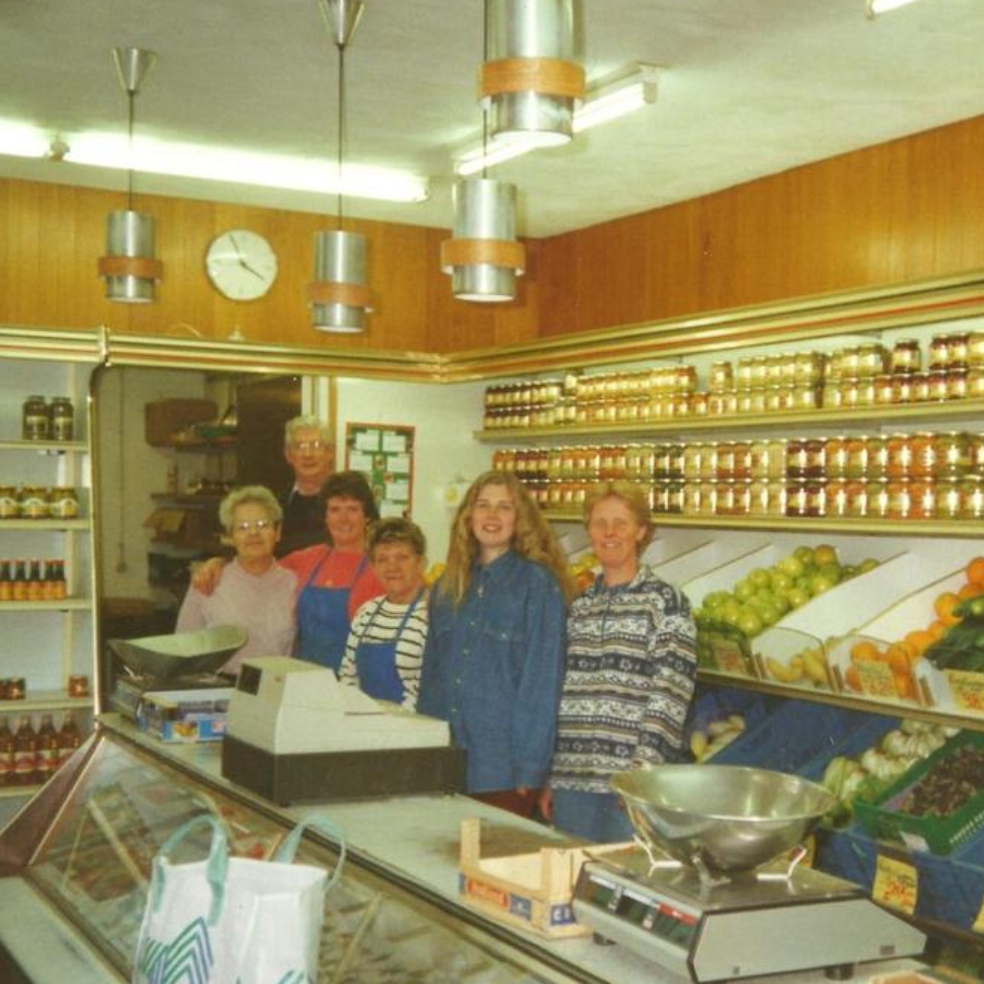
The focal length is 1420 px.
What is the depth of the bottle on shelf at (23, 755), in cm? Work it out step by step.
Edge pixels: (26, 718), (25, 785)
Real size ~ 31.3 cm
Size in the image = sqrt((26 - 25)**2 + (785 - 718)**2) = 67 px
Depth = focal length * real size / size in the image = 1420 * 31.3 / 67 = 663.4 cm
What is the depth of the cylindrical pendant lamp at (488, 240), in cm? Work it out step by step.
Edge pixels: (484, 176), (483, 304)
Real size ~ 35.5 cm
Size in the image = sqrt((484 - 483)**2 + (304 - 176)**2) = 128 px
Depth = focal length * real size / size in the image = 1420 * 35.5 / 128 = 393.8 cm
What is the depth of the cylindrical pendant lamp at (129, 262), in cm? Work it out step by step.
Edge pixels: (129, 209), (129, 303)
Real size ~ 35.5 cm
Size in the image = 303 - 209 = 94 px
Depth = focal length * real size / size in the image = 1420 * 35.5 / 94 = 536.3 cm
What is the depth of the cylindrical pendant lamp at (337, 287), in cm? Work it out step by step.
Edge pixels: (341, 228), (341, 334)
Real size ~ 36.5 cm
Size in the image = 334 - 228 = 106 px
Depth = focal length * real size / size in the image = 1420 * 36.5 / 106 = 489.0 cm
